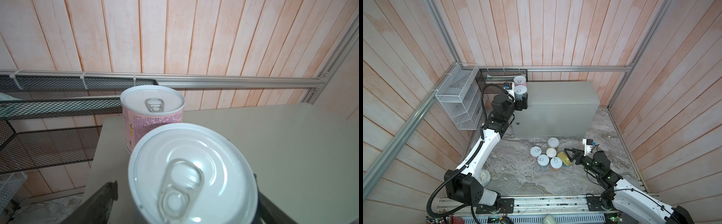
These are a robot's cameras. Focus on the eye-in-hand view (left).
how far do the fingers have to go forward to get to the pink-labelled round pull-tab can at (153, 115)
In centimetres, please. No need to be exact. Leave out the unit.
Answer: 5
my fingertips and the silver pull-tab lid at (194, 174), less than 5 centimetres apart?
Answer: Yes
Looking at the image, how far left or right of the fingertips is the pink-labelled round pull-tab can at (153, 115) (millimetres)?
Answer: 20 left
